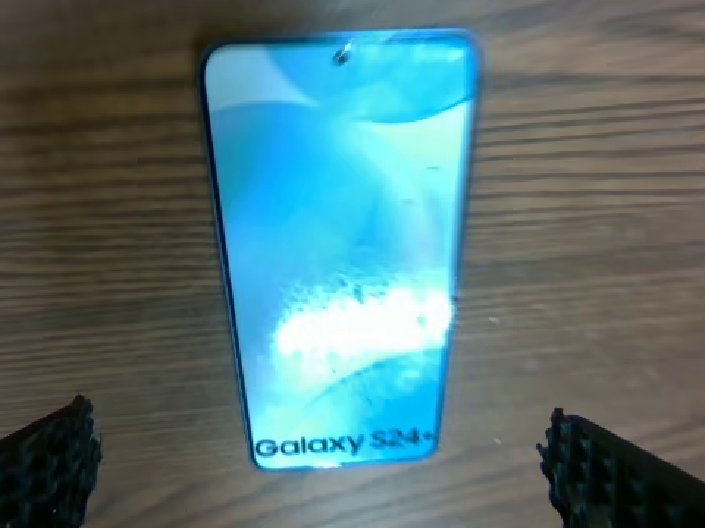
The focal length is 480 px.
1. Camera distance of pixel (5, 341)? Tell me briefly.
Relative to the camera, pixel (5, 341) sits at a depth of 15.8cm.
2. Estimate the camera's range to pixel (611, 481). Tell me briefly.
The camera sees pixel (611, 481) at a depth of 7.9cm.
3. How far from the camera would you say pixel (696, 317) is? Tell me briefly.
Pixel (696, 317) has a depth from the camera of 19.3cm.
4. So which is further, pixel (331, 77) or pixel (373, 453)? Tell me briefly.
Of the two, pixel (331, 77) and pixel (373, 453), the farther is pixel (373, 453).
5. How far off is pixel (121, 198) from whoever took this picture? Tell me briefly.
Seen from the camera, pixel (121, 198) lies at a depth of 14.2cm.
